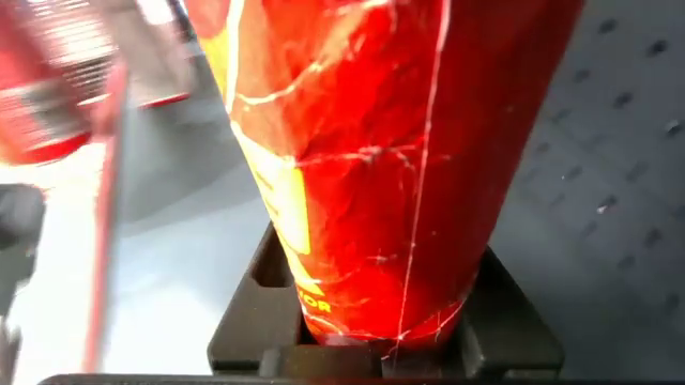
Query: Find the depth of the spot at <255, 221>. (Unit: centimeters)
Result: 26.1 cm
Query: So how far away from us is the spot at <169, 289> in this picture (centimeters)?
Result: 22.9 cm
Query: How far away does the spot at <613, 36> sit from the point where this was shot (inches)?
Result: 6.8 in
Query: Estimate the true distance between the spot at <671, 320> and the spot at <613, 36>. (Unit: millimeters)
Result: 151 mm
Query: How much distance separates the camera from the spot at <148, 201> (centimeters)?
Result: 28.4 cm
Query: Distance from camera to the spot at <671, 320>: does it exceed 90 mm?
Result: yes
